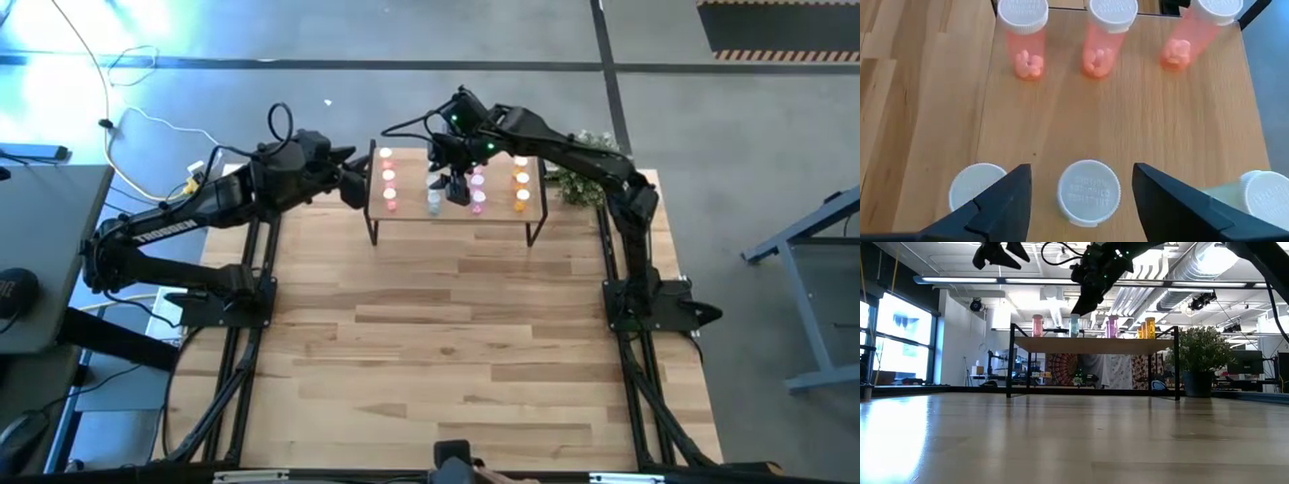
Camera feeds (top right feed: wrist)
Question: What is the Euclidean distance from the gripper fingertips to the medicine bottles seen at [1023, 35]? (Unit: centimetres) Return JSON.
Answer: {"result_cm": 8.6}

